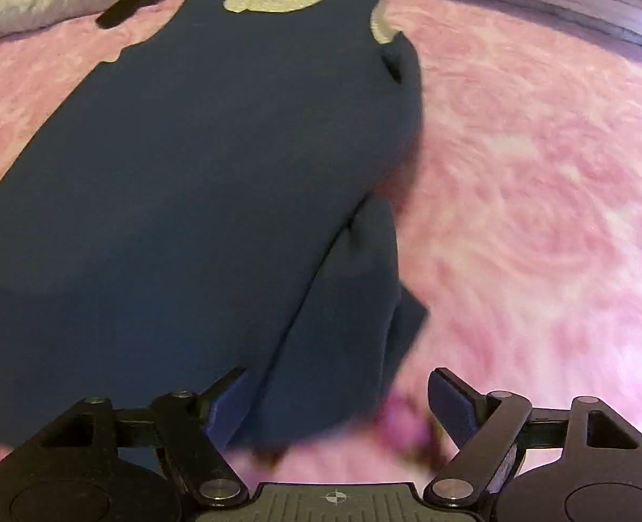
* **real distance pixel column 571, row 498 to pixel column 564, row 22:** 0.635 metres
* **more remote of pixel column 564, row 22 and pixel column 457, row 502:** Pixel column 564, row 22
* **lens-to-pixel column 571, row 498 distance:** 0.048 metres
